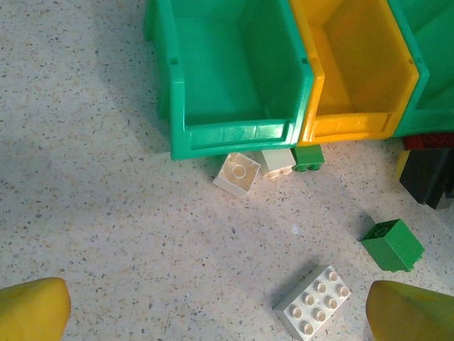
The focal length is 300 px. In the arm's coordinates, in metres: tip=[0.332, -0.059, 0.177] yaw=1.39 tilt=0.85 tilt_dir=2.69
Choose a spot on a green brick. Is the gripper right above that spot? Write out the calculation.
Green brick: at (392, 244)
Spot straight below the gripper: (158, 292)
Gap right in the image ≈ 0.213 m
Gap up in the image ≈ 0.043 m
Image right, in the arm's axes = (cos(yaw), sin(yaw)) = (cos(1.39), sin(1.39)) = (0.180, 0.984)
Image up, in the arm's axes = (-sin(yaw), cos(yaw)) = (-0.984, 0.180)
Move = gap right × image right + gap up × image up = 0.213 × (0.180, 0.984) + 0.043 × (-0.984, 0.180) = (-0.004, 0.217) m
New position = tip + move = (0.332, -0.059) + (-0.004, 0.217) = (0.328, 0.158) m
Length of the move = √((-0.004)² + 0.217²) = 0.217 m
Lined up (within 0.02 m)? 0.217 ≥ 0.02, so no
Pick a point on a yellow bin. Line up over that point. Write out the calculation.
Yellow bin: at (356, 70)
Spot straight below the gripper: (158, 292)
Gap right in the image ≈ 0.205 m
Gap up in the image ≈ 0.240 m
Image right, in the arm's axes = (cos(yaw), sin(yaw)) = (cos(1.39), sin(1.39)) = (0.180, 0.984)
Image up, in the arm's axes = (-sin(yaw), cos(yaw)) = (-0.984, 0.180)
Move = gap right × image right + gap up × image up = 0.205 × (0.180, 0.984) + 0.240 × (-0.984, 0.180) = (-0.199, 0.245) m
New position = tip + move = (0.332, -0.059) + (-0.199, 0.245) = (0.133, 0.186) m
Length of the move = √((-0.199)² + 0.245²) = 0.316 m
Lined up before moving (within 0.02 m)? 0.316 ≥ 0.02, so no
